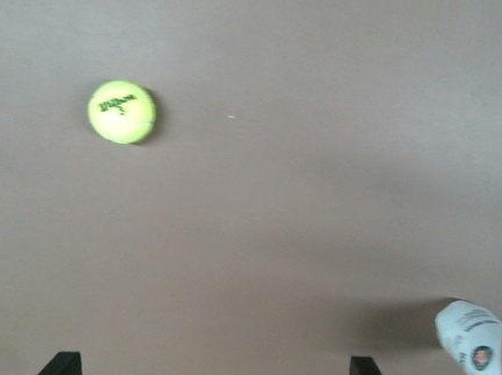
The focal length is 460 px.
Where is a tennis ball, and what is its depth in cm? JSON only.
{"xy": [119, 109], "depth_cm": 47.8}
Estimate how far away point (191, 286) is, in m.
0.591
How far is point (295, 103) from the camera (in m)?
0.537
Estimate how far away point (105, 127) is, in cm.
48.9
